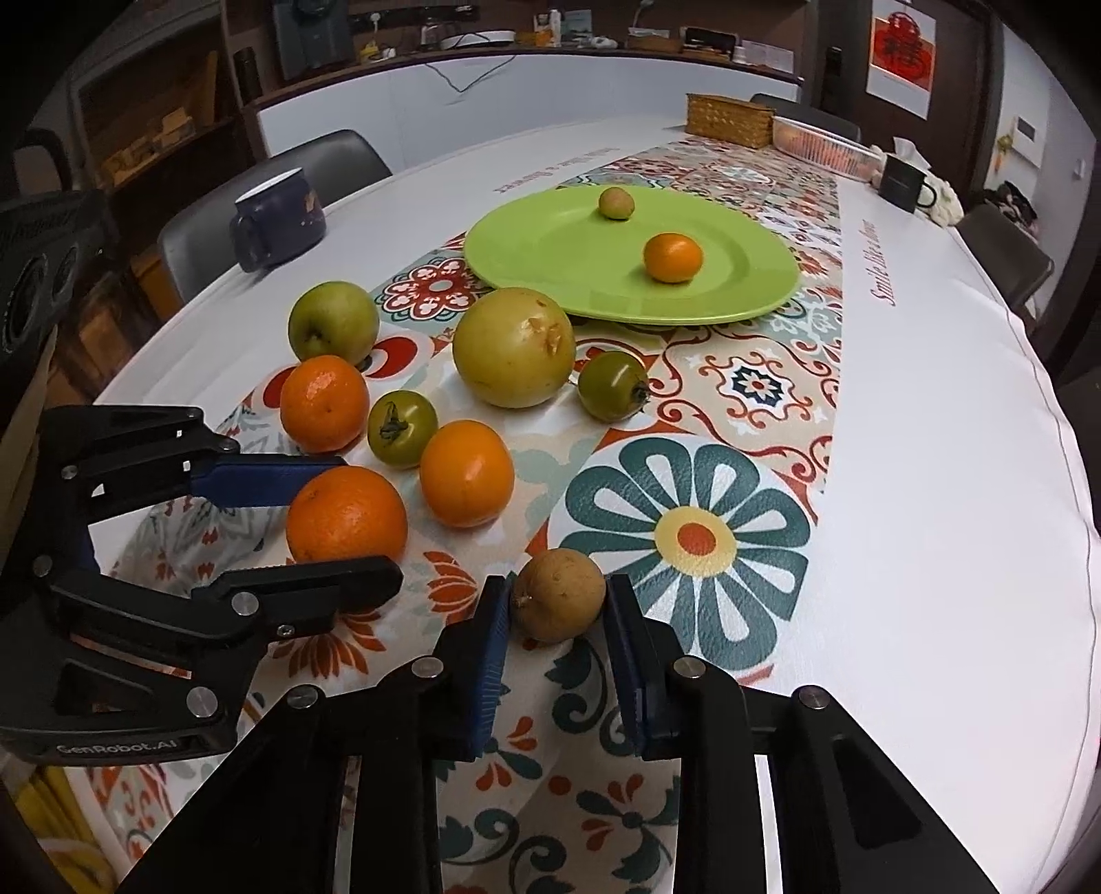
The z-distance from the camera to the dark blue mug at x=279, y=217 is 11 in.
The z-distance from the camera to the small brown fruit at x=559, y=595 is 4 in.
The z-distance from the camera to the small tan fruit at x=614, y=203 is 10 in.
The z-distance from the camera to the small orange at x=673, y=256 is 8 in.
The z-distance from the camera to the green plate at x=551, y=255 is 10 in.
